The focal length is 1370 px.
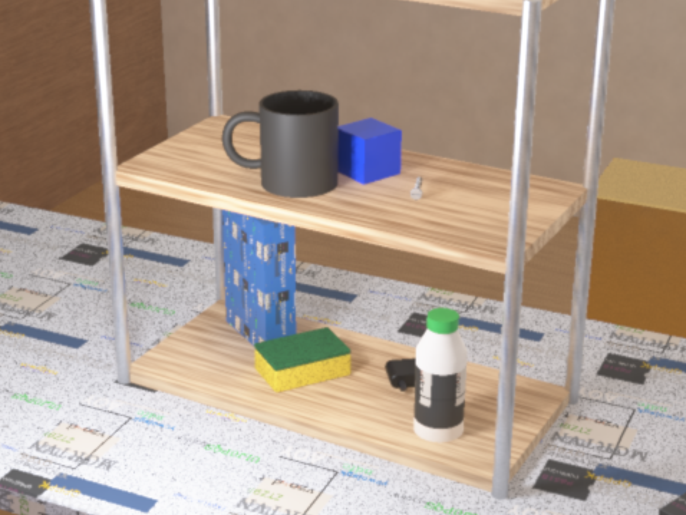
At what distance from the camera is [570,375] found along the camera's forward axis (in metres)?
1.42

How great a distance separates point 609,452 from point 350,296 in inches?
16.55

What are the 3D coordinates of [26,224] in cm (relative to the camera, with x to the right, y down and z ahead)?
(-42.6, -4.4, 184.3)

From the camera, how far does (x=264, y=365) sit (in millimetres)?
1434

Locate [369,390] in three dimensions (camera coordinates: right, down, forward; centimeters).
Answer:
(2.8, 13.9, 142.8)

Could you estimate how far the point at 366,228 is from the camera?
1.25 m

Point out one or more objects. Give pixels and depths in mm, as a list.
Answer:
- charger (401, 373): 1427 mm
- box (259, 276): 1457 mm
- bottle (441, 379): 1310 mm

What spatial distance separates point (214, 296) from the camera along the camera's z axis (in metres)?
1.65

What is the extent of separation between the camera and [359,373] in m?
1.46

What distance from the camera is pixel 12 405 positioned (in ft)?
4.67

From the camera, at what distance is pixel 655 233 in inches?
105.02

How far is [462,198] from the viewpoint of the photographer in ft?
4.29
